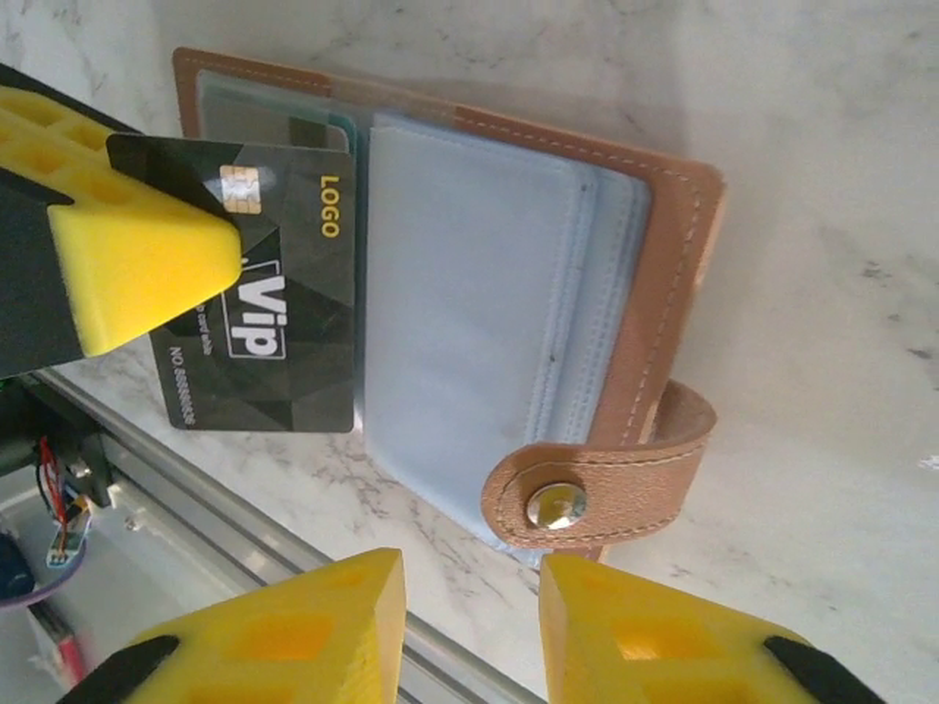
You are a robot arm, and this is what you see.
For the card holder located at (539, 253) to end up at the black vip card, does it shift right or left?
left
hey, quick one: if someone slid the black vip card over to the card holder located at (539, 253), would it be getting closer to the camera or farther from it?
closer
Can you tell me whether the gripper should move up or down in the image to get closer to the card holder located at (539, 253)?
up
